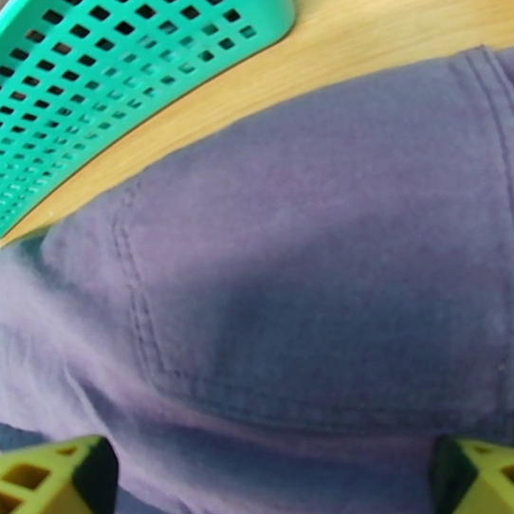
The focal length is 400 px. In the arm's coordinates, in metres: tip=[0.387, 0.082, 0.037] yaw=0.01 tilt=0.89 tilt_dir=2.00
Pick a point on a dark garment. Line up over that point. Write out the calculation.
Dark garment: at (395, 261)
Spot straight below the gripper: (322, 448)
Error right in the picture ≈ 0.028 m
Error up in the picture ≈ 0.054 m
Picture right, in the arm's axes = (cos(yaw), sin(yaw)) = (cos(0.01), sin(0.01)) = (1.000, 0.010)
Picture up, in the arm's axes = (-sin(yaw), cos(yaw)) = (-0.010, 1.000)
Move = error right · picture right + error up · picture up = 0.028 · (1.000, 0.010) + 0.054 · (-0.010, 1.000) = (0.027, 0.054) m
New position = tip + move = (0.387, 0.082) + (0.027, 0.054) = (0.414, 0.136) m
Length of the move = √(0.027² + 0.054²) = 0.060 m
Lined up already (within 0.02 m)? 0.060 ≥ 0.02, so no
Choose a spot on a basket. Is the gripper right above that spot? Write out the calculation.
Basket: at (93, 48)
Spot straight below the gripper: (322, 448)
Error right in the picture ≈ -0.056 m
Error up in the picture ≈ 0.133 m
Picture right, in the arm's axes = (cos(yaw), sin(yaw)) = (cos(0.01), sin(0.01)) = (1.000, 0.010)
Picture up, in the arm's axes = (-sin(yaw), cos(yaw)) = (-0.010, 1.000)
Move = error right · picture right + error up · picture up = -0.056 · (1.000, 0.010) + 0.133 · (-0.010, 1.000) = (-0.057, 0.132) m
New position = tip + move = (0.387, 0.082) + (-0.057, 0.132) = (0.330, 0.214) m
Length of the move = √((-0.057)² + 0.132²) = 0.144 m
Lined up (within 0.02 m)? 0.144 ≥ 0.02, so no
